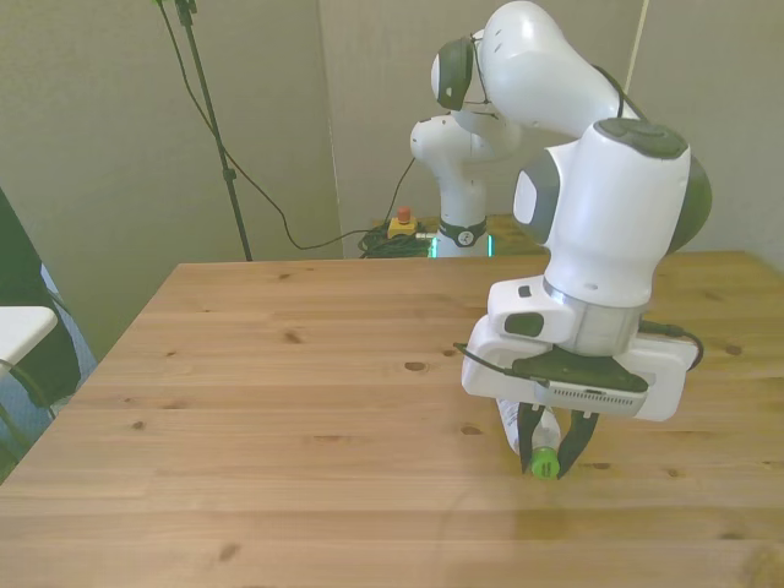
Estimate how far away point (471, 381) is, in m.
0.459
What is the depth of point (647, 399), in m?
0.441
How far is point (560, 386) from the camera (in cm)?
44.8
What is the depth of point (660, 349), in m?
0.422
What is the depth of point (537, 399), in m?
0.460
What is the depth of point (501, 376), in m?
0.453
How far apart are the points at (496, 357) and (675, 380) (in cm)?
15.8
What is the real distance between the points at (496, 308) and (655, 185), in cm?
15.4
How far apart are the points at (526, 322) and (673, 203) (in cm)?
14.0
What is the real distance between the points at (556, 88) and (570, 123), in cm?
4.5
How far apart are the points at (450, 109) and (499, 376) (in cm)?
49.0
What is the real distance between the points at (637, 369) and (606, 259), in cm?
13.0
